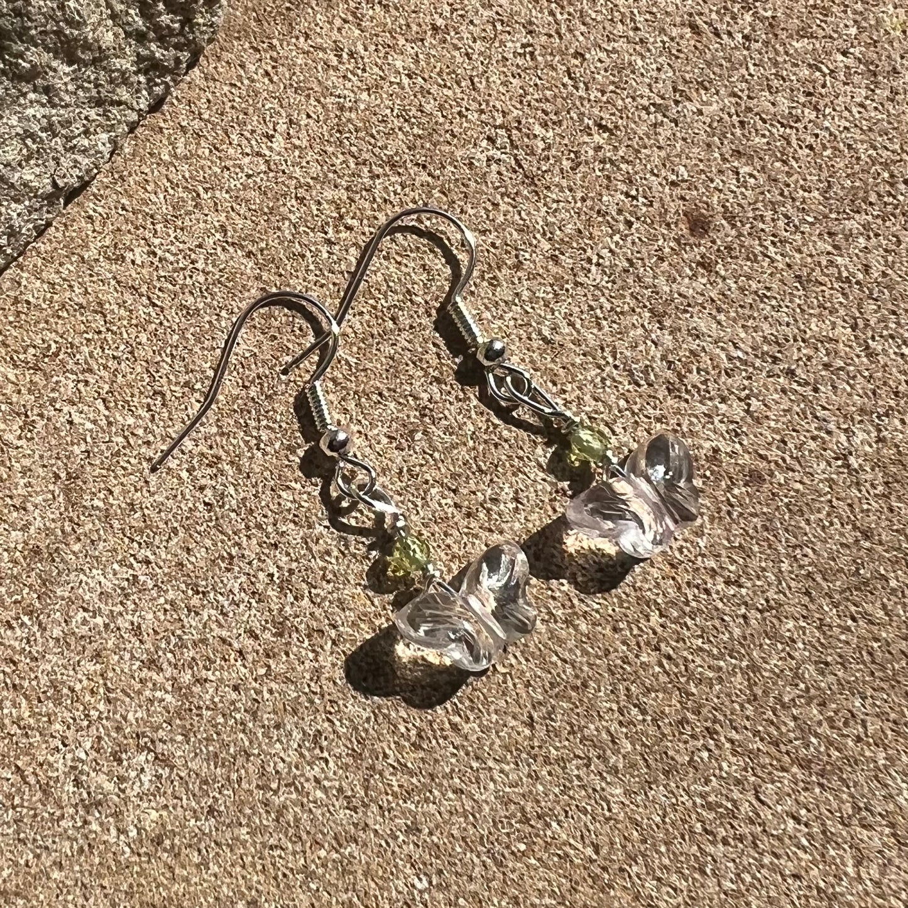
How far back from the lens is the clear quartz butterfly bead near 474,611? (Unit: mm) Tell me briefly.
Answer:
127 millimetres, roughly.
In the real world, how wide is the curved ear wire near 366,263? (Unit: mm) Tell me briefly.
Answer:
Roughly 15 millimetres.
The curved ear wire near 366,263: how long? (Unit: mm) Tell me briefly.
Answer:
close to 23 millimetres
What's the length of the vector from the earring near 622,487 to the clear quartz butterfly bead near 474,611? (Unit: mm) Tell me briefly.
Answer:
Around 19 millimetres.
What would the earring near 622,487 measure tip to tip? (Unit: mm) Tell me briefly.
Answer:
close to 41 millimetres
